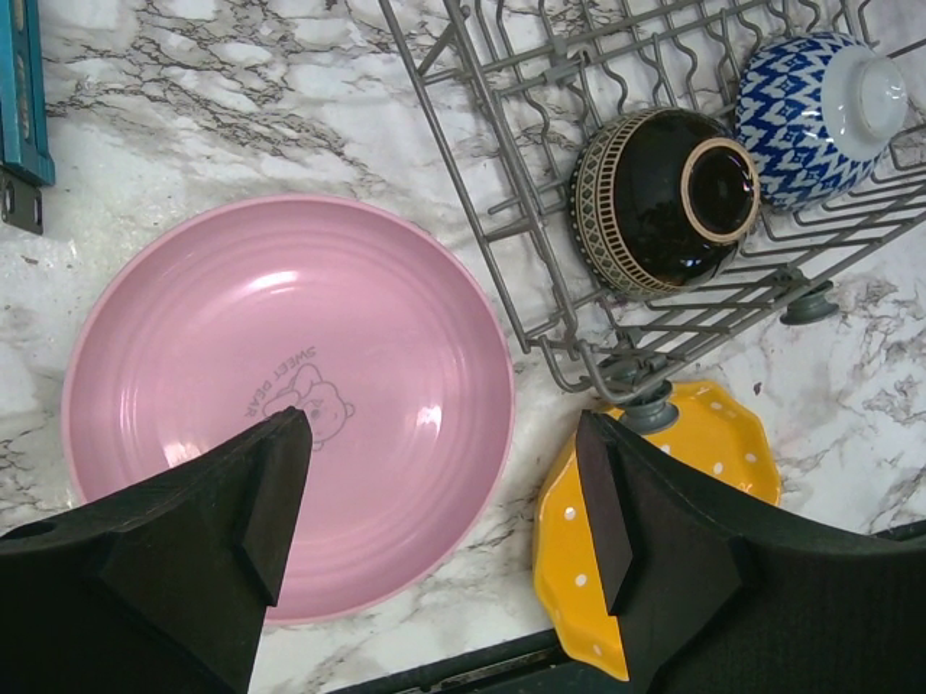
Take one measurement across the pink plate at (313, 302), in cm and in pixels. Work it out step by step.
Real size: about 19.6 cm
Edges: (119, 275), (478, 513)
Size in the image = sqrt((478 - 119)^2 + (513 - 275)^2) = 431 px
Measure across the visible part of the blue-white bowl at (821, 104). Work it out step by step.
Real size: about 10.2 cm
Edges: (789, 38), (854, 185)
Size in the image = sqrt((854 - 789)^2 + (185 - 38)^2) = 161 px
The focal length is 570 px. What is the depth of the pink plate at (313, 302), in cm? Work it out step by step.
Distance from the camera = focal length * real size / size in the image = 570 * 19.6 / 431 = 25.9 cm
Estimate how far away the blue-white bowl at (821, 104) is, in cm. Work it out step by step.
Distance from the camera = focal length * real size / size in the image = 570 * 10.2 / 161 = 36.1 cm
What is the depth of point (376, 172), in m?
0.297
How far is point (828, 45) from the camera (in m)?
0.342
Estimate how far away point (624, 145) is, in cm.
29.5
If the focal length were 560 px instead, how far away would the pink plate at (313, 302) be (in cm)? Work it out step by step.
Distance from the camera = focal length * real size / size in the image = 560 * 19.6 / 431 = 25.5 cm
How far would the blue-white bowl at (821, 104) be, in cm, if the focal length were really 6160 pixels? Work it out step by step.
Distance from the camera = focal length * real size / size in the image = 6160 * 10.2 / 161 = 390.3 cm
